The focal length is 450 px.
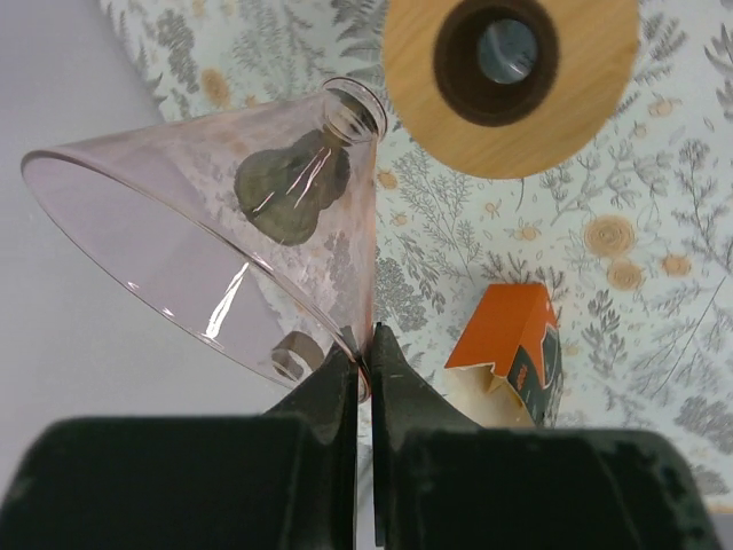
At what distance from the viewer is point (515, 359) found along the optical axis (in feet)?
1.182

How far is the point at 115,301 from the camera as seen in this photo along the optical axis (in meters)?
0.517

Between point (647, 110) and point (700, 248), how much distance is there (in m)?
0.117

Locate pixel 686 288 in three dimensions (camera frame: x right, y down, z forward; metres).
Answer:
(0.259, 0.010, 0.367)

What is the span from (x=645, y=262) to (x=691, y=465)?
250mm

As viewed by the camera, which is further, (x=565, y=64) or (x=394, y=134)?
(x=394, y=134)

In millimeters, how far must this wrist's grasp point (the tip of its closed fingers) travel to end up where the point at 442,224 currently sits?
319

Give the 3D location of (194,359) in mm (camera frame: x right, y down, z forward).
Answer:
(-235, 109, 586)

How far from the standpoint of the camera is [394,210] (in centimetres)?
47.2

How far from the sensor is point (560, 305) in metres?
0.436

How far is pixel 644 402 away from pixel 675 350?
7.7 cm

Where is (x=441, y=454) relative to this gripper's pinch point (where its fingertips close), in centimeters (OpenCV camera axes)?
(0.7, -0.7, -11.7)

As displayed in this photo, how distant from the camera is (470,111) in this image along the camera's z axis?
0.755 feet

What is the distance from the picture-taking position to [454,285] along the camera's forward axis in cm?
48.9

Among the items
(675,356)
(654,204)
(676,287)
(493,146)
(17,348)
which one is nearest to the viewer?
(493,146)

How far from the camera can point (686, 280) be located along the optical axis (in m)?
0.364

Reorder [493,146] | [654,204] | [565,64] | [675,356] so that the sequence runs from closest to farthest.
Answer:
1. [565,64]
2. [493,146]
3. [654,204]
4. [675,356]

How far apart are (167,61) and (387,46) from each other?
0.393 metres

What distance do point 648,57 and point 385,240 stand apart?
11.27 inches

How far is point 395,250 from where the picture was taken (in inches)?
19.73

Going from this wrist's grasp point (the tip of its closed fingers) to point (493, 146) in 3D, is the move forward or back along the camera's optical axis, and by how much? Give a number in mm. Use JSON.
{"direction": "forward", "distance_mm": 85}

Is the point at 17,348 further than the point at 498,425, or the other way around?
the point at 17,348

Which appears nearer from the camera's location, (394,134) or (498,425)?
(498,425)

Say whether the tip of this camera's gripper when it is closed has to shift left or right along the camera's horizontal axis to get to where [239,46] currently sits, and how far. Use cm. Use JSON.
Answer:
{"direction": "left", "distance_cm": 13.4}

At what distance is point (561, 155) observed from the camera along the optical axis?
220 mm

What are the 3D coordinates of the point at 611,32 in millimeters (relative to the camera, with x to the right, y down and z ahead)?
(99, -101, 184)
